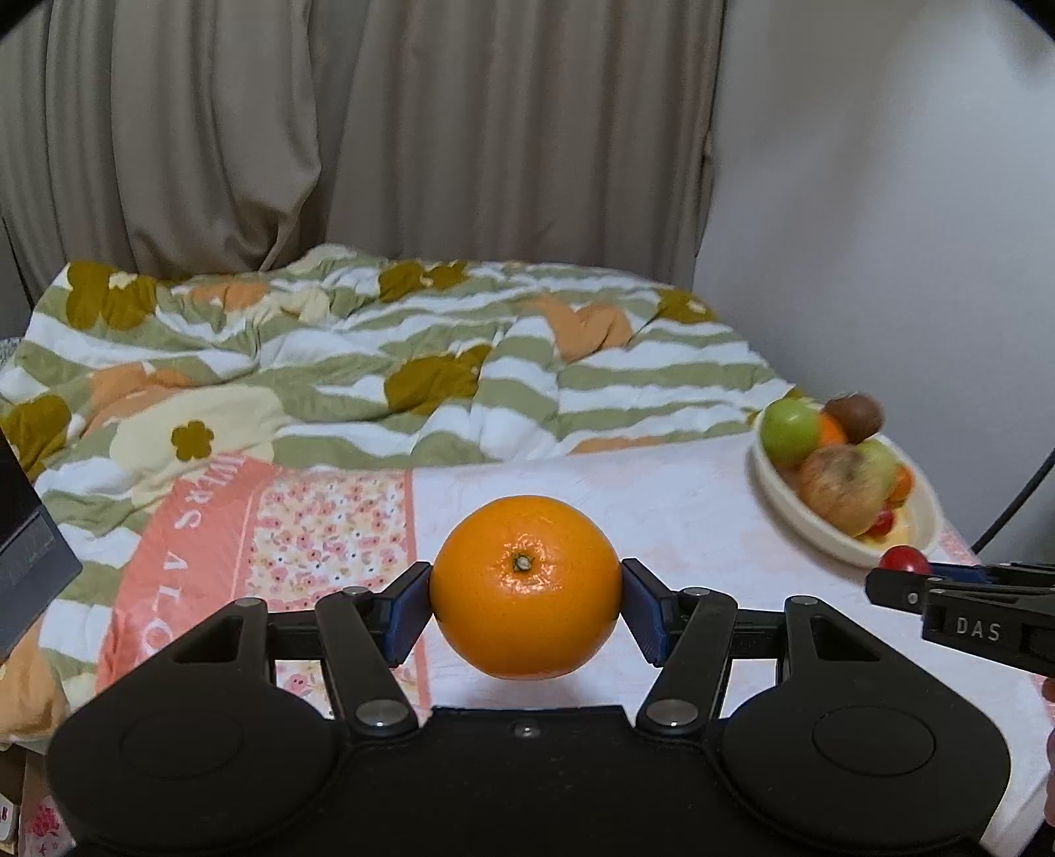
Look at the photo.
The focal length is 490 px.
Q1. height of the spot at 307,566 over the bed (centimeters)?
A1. 0.0 cm

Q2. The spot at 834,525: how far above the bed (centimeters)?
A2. 3.5 cm

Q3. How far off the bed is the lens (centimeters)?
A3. 24.1 cm

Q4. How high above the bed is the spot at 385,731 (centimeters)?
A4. 17.3 cm

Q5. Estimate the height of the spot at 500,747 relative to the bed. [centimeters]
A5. 17.6 cm

